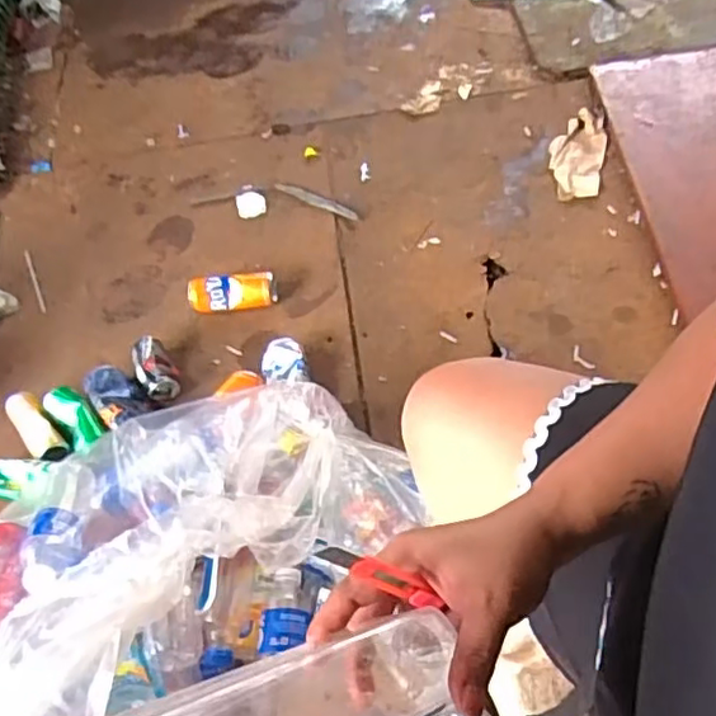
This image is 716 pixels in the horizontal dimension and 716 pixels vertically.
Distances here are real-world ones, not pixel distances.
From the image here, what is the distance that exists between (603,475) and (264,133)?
1.346m

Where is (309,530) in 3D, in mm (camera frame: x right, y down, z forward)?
(-52, 183, 777)

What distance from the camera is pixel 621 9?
163.7 cm

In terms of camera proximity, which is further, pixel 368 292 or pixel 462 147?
pixel 462 147

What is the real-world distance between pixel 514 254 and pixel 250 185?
52.4cm

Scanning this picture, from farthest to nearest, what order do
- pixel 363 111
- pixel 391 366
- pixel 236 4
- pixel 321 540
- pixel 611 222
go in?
pixel 236 4
pixel 363 111
pixel 611 222
pixel 391 366
pixel 321 540

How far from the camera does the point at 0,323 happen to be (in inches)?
53.25

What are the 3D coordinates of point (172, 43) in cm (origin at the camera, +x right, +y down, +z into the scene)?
(-41.9, -69.7, 178.4)

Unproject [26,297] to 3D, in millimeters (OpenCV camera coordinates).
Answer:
(-605, -106, 1385)

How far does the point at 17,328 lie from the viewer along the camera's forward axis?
134.9 centimetres

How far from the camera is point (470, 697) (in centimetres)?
30.8

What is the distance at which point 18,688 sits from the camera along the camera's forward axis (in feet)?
2.158

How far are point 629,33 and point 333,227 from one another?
2.410 feet

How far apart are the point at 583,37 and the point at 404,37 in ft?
1.258

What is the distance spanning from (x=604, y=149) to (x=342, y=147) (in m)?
0.495

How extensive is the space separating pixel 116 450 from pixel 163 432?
3.04 inches

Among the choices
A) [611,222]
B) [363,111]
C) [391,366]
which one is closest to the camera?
[391,366]

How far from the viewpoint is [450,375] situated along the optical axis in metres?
0.621

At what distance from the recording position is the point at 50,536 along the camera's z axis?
84.4 centimetres

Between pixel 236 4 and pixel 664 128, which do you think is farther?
pixel 236 4

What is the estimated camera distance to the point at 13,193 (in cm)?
155.5

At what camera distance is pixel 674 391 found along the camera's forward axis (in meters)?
0.389
